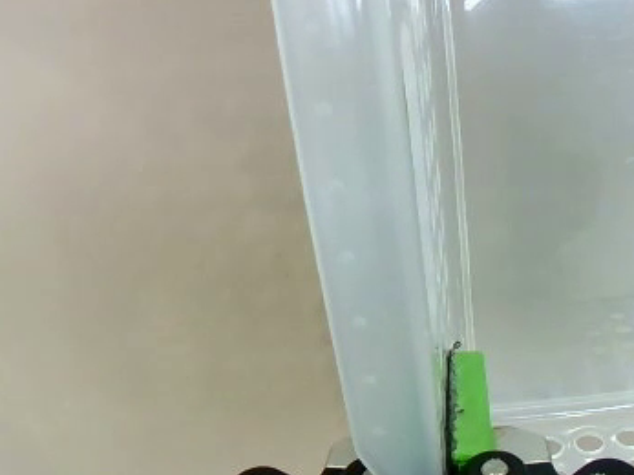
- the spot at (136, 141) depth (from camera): 19.2 cm
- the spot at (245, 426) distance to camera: 23.4 cm
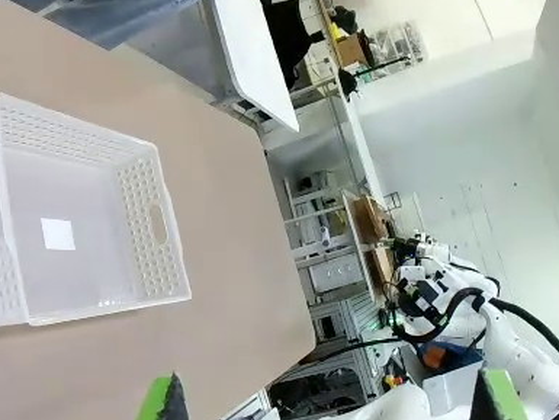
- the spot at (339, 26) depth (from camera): 389.3 cm
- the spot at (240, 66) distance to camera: 143.2 cm
